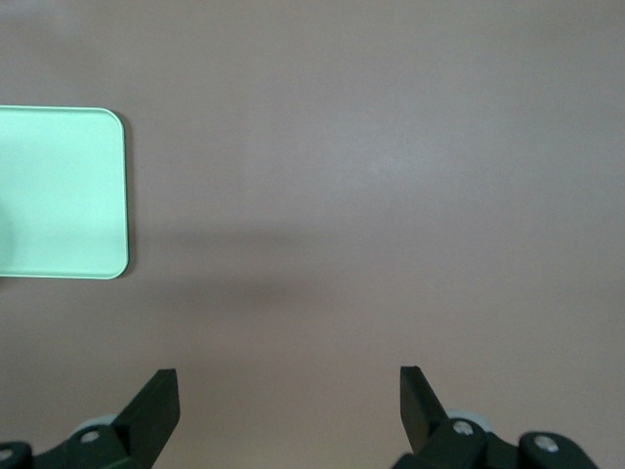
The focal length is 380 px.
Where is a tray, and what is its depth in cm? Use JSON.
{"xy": [63, 227], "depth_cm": 60.0}
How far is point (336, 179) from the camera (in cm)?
58.7
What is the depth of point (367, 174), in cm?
58.5
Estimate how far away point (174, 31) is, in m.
0.56
